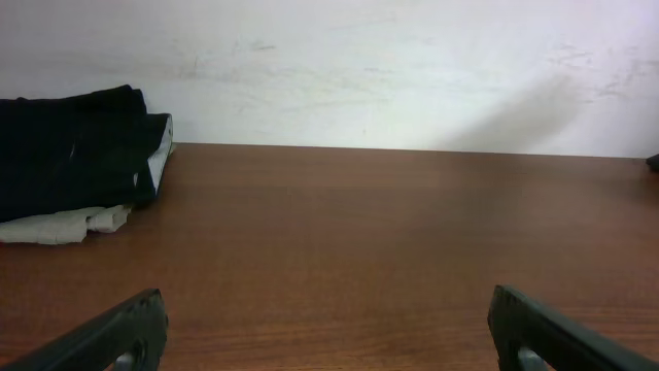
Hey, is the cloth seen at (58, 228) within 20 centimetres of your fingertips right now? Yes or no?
No

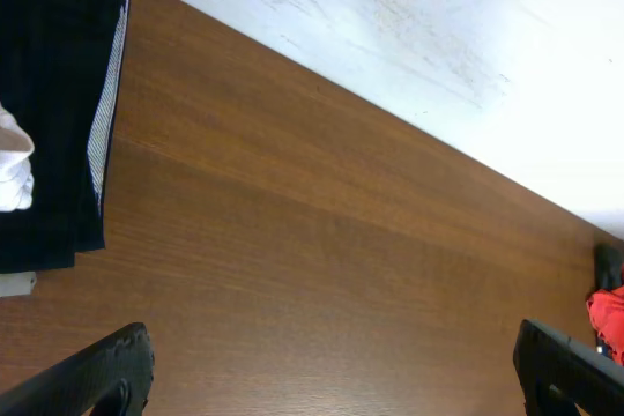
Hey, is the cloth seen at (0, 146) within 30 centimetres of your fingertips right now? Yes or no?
Yes

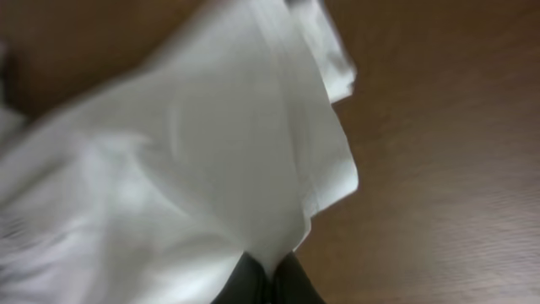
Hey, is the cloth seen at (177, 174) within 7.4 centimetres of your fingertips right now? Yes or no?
No

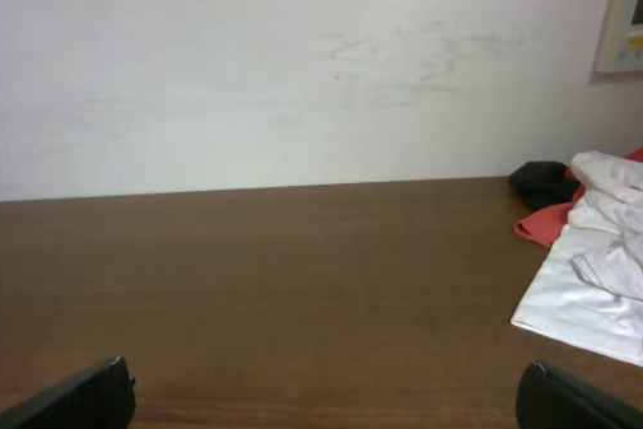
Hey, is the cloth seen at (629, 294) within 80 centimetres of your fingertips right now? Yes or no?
Yes

